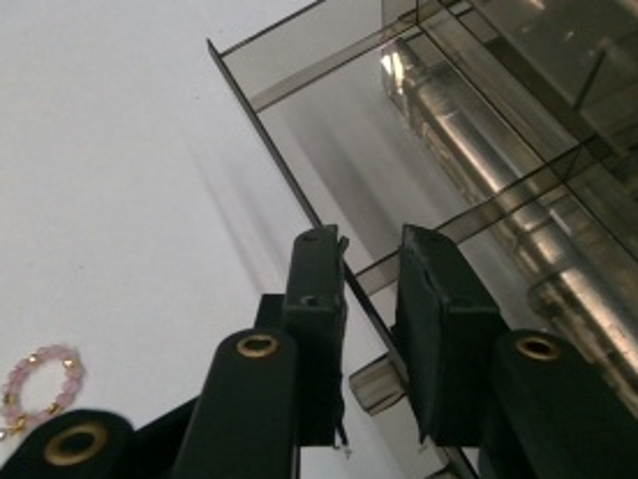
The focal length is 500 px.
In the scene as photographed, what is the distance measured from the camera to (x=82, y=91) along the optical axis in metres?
0.229

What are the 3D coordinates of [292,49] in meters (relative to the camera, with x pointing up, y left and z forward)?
(0.084, 0.012, 0.220)

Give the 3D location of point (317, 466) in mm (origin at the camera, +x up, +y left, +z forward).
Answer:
(-67, 0, 149)

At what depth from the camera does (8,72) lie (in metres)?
0.243

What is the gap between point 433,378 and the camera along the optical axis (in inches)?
3.01

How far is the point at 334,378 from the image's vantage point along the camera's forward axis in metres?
0.076

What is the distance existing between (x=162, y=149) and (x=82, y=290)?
0.065 meters

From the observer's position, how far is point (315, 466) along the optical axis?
0.490 feet

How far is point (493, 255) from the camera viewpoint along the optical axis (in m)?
0.168

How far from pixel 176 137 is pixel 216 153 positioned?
0.81 inches

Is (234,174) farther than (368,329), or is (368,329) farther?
(234,174)

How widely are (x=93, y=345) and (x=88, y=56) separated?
14.4 cm

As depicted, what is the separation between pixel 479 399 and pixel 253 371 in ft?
0.115

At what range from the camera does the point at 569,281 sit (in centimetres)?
15.6

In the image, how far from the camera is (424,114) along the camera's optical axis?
0.629ft

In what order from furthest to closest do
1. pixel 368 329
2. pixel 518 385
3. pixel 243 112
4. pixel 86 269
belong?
pixel 243 112 → pixel 86 269 → pixel 368 329 → pixel 518 385

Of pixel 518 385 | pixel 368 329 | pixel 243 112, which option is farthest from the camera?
pixel 243 112

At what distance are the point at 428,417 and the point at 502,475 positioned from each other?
0.046ft

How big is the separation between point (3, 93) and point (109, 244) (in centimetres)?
11.0

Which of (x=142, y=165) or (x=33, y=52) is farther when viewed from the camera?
(x=33, y=52)

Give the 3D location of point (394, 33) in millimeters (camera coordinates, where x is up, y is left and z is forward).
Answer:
(72, -26, 173)

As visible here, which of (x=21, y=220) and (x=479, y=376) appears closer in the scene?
(x=479, y=376)

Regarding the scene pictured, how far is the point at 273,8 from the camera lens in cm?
23.3
